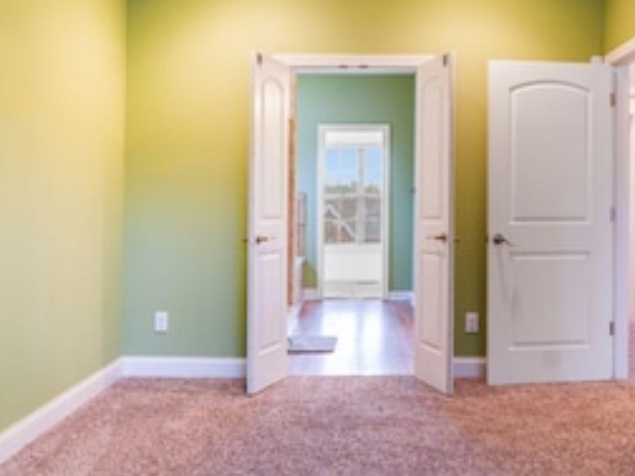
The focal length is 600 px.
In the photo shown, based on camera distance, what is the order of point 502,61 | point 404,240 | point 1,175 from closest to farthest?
point 1,175, point 502,61, point 404,240

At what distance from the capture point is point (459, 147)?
12.5 ft

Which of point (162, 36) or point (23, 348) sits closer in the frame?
point (23, 348)

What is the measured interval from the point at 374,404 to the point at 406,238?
4161mm

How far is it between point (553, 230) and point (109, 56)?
2.91 metres

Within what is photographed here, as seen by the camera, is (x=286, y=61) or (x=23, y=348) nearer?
(x=23, y=348)

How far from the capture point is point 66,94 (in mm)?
3155

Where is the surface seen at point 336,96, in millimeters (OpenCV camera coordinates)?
(287, -1779, 7345)

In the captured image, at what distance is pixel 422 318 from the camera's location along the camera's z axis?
390 cm

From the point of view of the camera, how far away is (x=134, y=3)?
387 cm

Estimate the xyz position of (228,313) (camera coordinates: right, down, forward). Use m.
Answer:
(-0.53, 0.46, 3.97)

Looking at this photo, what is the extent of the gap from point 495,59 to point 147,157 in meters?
2.34

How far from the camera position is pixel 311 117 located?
24.4 ft

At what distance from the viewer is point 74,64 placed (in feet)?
10.6

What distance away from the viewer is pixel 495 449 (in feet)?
9.00

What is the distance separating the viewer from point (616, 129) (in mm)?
3666

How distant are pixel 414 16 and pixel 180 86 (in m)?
1.58

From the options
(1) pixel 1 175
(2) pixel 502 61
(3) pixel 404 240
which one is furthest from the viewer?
(3) pixel 404 240

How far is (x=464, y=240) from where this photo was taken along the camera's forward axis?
3856 millimetres

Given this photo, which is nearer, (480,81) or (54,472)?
(54,472)

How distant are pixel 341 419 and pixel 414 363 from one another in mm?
1028

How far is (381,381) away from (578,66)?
2338 mm

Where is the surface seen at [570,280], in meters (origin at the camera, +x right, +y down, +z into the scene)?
(1.62, 0.25, 3.71)
